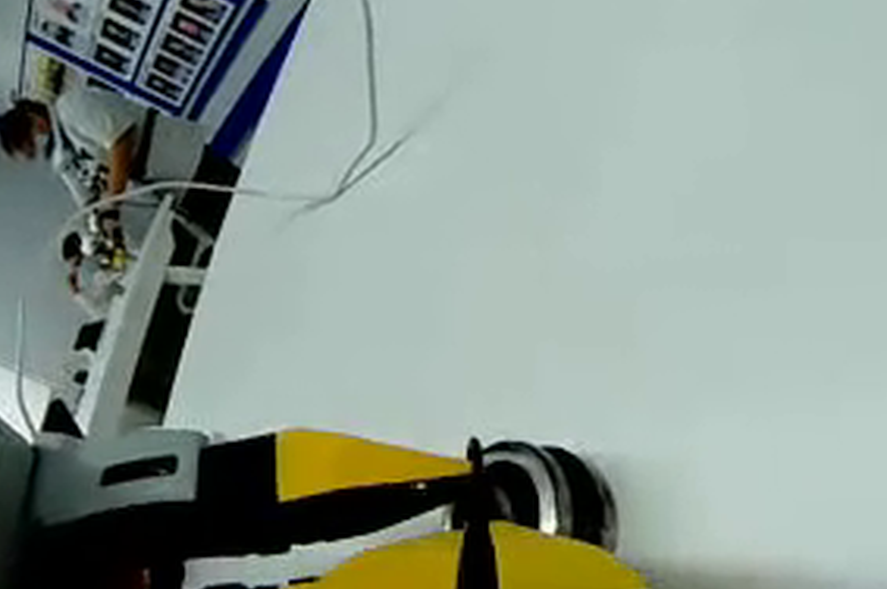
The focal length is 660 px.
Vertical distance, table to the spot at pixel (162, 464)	8.3 cm
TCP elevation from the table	2.8 cm
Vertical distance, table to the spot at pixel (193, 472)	7.6 cm
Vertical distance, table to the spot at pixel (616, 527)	0.0 cm
